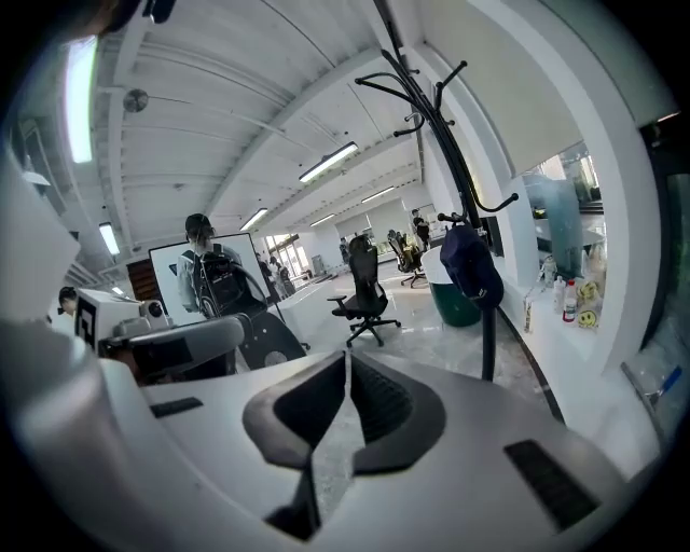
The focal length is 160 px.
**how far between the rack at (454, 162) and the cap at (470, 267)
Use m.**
My estimate is 0.321 m.

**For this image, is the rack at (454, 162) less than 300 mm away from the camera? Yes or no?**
no

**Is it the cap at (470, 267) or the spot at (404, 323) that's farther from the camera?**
The spot at (404, 323) is more distant.

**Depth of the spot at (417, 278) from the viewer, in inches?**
Estimated at 122.9 in.

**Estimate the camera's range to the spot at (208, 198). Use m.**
Somewhere near 2.509 m.

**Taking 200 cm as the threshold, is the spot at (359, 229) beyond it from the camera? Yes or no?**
yes

